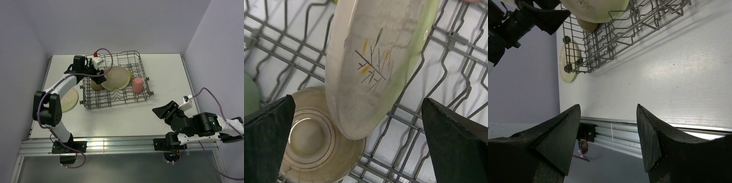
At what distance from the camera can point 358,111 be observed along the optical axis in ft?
0.59

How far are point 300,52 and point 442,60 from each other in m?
0.19

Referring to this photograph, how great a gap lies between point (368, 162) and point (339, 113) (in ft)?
0.48

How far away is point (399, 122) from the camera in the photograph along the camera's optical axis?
0.29 meters

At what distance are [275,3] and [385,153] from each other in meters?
0.24

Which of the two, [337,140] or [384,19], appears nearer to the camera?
[384,19]

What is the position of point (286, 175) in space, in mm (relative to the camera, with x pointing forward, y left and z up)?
(227, 78, -81)

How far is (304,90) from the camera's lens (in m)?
0.24

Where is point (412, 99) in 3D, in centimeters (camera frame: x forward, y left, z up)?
(29.4, -5.9, -1.0)

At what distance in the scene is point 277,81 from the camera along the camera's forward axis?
284mm

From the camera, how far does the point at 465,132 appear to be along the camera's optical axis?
0.09 meters

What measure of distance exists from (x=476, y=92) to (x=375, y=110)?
0.16 meters

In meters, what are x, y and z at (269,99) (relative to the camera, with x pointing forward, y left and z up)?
(0.282, 0.119, -0.009)

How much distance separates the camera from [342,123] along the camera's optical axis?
0.524 ft

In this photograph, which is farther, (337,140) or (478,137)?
(337,140)

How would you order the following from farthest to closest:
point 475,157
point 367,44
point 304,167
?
point 304,167 → point 367,44 → point 475,157

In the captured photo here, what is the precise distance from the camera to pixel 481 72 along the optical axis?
0.994 feet

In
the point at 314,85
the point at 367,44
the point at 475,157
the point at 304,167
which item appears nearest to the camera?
the point at 475,157

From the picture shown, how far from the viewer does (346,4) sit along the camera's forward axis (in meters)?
0.11

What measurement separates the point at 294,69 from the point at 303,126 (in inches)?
3.99

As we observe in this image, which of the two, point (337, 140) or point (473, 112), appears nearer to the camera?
point (337, 140)

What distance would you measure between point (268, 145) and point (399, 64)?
14.5cm

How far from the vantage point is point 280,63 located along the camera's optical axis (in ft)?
0.95
